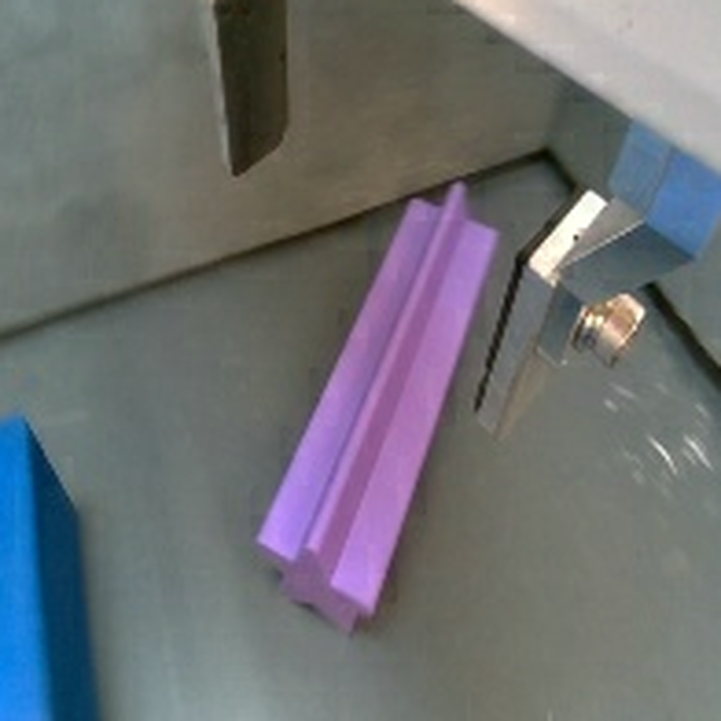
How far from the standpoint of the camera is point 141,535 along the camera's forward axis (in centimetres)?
21.9

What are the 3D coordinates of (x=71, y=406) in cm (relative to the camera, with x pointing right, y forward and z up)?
(-12.7, 24.6, -1.5)

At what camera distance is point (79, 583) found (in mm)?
200

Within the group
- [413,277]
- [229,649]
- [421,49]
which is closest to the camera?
[229,649]

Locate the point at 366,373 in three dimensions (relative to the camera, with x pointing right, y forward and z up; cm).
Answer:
(0.2, 22.7, -0.4)

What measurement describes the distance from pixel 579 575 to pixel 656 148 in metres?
0.159

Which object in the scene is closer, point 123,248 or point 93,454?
point 93,454

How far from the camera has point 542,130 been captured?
33.6 cm

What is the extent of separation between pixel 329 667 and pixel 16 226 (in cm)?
20.1

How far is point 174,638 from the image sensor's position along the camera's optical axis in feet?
0.660

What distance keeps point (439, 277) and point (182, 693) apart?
0.157 meters

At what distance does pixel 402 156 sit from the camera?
1.017 feet

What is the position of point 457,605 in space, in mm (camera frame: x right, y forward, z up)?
(36, 213, -68)

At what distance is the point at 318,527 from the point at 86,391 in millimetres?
133

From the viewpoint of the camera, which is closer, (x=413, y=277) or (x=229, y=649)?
(x=229, y=649)

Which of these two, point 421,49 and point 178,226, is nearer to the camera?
point 178,226

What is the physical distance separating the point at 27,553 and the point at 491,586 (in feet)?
0.517

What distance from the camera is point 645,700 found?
0.200 m

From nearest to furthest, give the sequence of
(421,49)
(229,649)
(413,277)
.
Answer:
1. (229,649)
2. (413,277)
3. (421,49)

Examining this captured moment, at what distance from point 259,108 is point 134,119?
139mm

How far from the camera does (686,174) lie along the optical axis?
0.287 feet

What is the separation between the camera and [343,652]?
0.202 metres

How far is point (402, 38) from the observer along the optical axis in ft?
0.986
